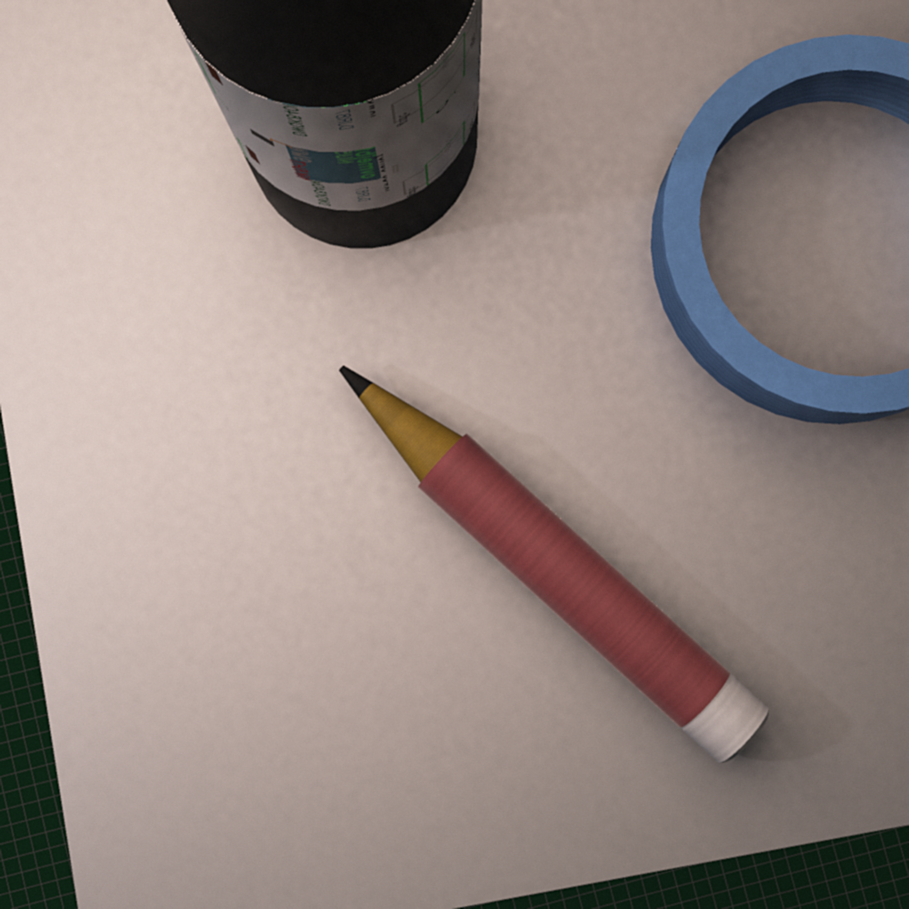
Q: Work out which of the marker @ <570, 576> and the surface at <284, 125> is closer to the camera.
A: Going with the surface at <284, 125>.
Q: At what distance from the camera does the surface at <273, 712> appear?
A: 384 millimeters or so.
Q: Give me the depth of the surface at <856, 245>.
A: That's 394 millimeters.
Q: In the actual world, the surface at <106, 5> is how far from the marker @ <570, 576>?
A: Looks like 193 millimeters.
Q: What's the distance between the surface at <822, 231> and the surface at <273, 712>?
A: About 187 millimeters, straight-line.
